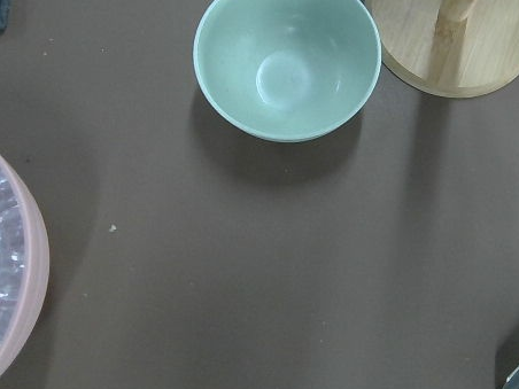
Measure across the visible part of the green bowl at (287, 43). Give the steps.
Actual span ≈ 13.3 cm
Edge pixels: (194, 55), (380, 55)
Span in the image = 380 - 194 = 186 px
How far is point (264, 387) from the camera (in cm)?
36.8
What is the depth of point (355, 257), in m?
0.396
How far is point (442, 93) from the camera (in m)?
0.433
